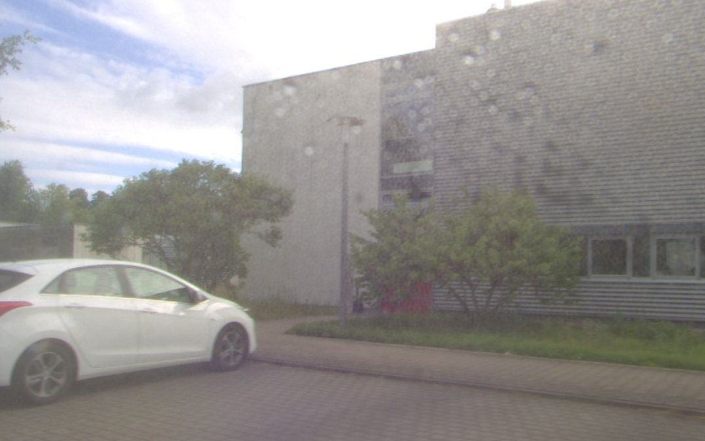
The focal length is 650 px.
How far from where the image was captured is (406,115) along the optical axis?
22.4 meters

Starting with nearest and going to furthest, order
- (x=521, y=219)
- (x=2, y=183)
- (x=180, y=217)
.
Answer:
(x=521, y=219) → (x=180, y=217) → (x=2, y=183)

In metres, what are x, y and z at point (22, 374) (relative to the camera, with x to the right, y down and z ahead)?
(-3.26, 1.46, 6.38)

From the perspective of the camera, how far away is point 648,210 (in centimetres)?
1612

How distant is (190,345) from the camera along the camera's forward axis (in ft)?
26.9

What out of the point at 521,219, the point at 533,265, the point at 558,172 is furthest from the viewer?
the point at 558,172

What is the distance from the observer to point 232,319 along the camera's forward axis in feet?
28.9

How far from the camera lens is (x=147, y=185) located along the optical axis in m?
15.8

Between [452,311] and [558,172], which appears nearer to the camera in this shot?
[452,311]

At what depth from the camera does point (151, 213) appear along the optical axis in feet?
50.1

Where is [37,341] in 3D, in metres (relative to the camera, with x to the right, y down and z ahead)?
(-3.21, 1.20, 6.60)

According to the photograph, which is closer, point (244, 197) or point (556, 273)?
point (556, 273)

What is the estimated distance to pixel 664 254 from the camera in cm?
1989

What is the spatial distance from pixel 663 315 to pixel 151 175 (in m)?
12.9

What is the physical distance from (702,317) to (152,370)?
508 inches

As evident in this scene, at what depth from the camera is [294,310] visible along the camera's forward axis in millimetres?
18636

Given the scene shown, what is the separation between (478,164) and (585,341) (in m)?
7.90

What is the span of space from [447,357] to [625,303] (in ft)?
27.2

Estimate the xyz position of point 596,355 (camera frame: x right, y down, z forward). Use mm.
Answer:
(3688, 1960, 9628)

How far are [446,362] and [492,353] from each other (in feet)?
4.68

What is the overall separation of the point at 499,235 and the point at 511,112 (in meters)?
6.93

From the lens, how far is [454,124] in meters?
19.4

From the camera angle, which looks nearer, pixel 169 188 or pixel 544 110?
pixel 169 188
